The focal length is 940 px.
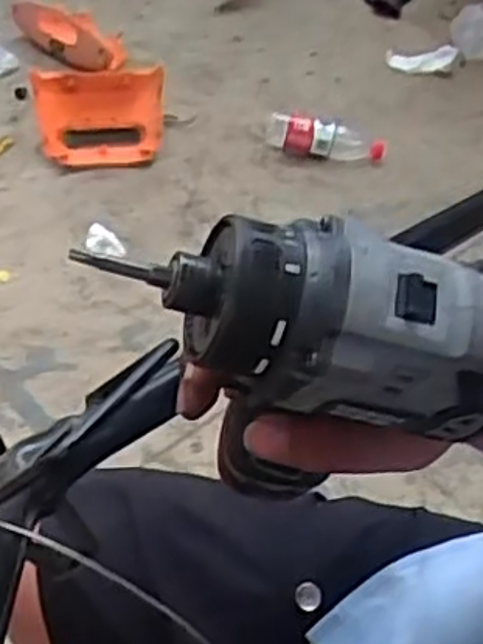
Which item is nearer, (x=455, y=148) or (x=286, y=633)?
(x=286, y=633)

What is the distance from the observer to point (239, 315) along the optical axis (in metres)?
0.267

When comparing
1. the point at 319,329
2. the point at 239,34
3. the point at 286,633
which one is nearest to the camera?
the point at 319,329

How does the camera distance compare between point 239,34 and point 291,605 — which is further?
point 239,34

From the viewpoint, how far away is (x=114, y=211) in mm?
1649

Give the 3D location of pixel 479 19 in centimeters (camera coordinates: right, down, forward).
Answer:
(52.7, -67.2, 219.9)

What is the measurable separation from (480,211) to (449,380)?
10.90 inches

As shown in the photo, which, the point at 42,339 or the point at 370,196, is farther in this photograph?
the point at 370,196

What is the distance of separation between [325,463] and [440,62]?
1.909 m

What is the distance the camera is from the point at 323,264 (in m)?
0.272

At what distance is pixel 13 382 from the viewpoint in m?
1.349

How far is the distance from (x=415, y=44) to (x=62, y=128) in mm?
897

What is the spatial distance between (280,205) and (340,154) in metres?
0.177

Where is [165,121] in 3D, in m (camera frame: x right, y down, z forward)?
(-0.147, -0.381, 1.831)

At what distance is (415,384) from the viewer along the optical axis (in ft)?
0.925

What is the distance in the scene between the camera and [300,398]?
0.933 feet

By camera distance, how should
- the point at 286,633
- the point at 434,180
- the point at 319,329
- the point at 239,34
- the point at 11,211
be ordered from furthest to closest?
the point at 239,34, the point at 434,180, the point at 11,211, the point at 286,633, the point at 319,329

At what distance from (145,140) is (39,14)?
456 millimetres

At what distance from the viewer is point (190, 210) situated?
5.411 feet

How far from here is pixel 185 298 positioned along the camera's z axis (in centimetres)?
28.0

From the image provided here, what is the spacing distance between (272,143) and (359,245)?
160.2 centimetres

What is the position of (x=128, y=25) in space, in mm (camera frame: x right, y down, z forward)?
(-251, -649, 2114)

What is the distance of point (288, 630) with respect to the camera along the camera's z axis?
52.1 cm
